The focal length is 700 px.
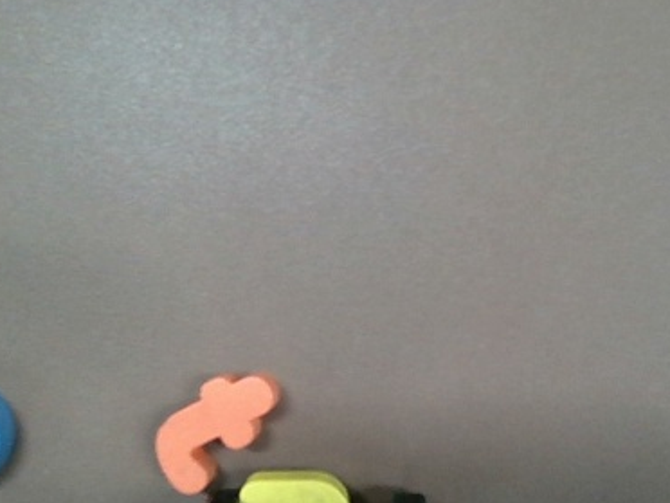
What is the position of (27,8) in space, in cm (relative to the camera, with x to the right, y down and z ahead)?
(-7.3, -5.8, 17.2)

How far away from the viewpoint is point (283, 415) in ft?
0.528

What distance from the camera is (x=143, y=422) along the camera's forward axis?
6.46 inches

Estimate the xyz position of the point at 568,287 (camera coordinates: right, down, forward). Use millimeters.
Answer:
(53, 8, 156)

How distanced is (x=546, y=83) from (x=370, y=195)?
4.8 centimetres

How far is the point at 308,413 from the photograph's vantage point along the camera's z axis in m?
0.160

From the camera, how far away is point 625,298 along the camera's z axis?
0.155m

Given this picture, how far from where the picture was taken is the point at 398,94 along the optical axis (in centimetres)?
16.2

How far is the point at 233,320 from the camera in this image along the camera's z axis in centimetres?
16.3

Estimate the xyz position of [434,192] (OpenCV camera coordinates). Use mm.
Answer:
(23, -14, 160)

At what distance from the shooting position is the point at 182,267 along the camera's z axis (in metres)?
0.165

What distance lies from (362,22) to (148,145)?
58 millimetres

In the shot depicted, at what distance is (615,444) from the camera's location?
0.153 metres

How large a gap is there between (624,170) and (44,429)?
148mm

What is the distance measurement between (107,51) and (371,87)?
64mm

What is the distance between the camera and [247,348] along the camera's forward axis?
16.3 centimetres

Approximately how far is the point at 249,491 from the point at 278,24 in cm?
10.7

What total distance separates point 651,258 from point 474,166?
1.77 inches
